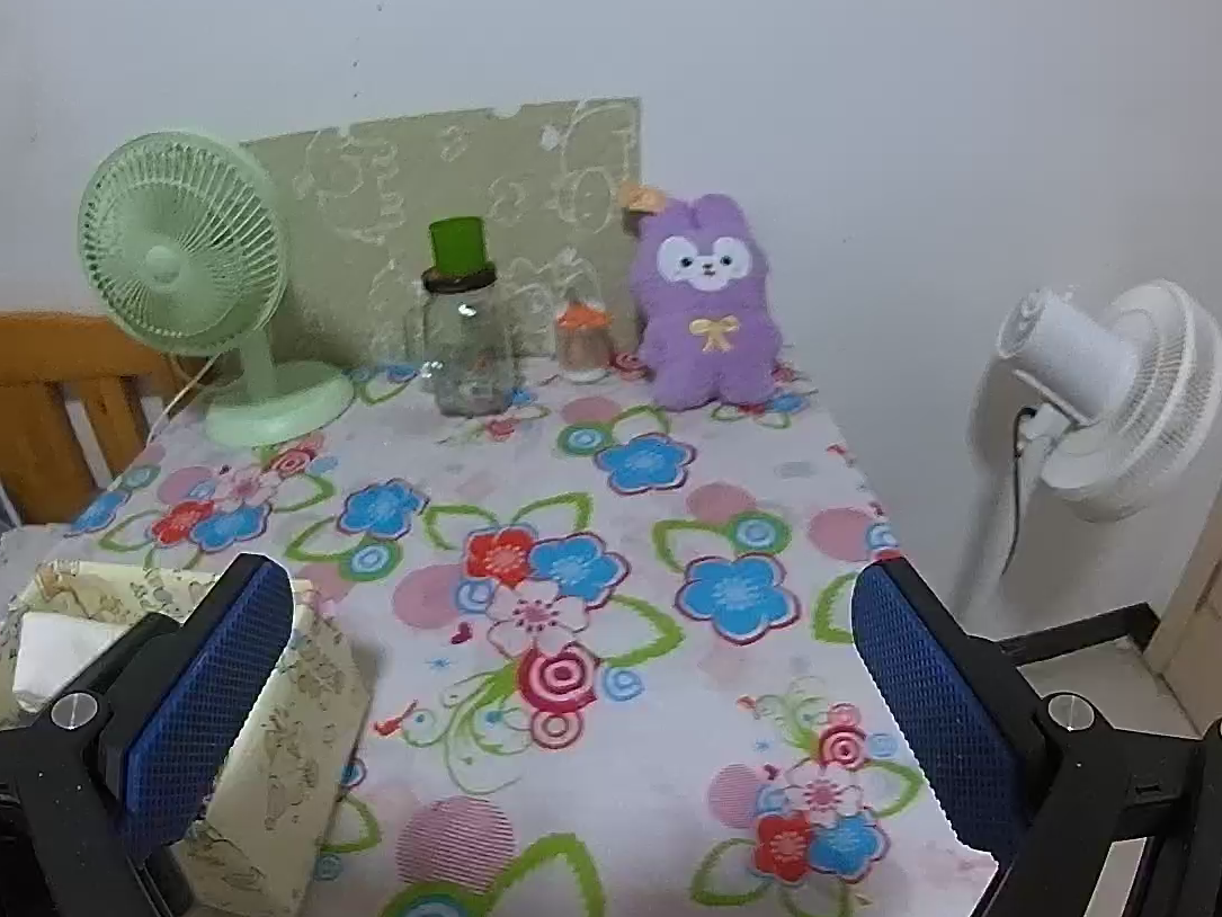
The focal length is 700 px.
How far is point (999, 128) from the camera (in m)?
0.666
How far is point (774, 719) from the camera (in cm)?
32.8
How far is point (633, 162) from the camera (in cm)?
70.9
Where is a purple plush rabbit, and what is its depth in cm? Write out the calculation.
Pixel: (706, 302)
Edges: (634, 303), (767, 293)
Size in pixels = √((767 − 634)² + (303 − 293)²) = 133 px
Physical size ≈ 13.0 cm
Depth = focal length × physical size / size in pixels = 700 × 13.0 / 133 = 68.4 cm
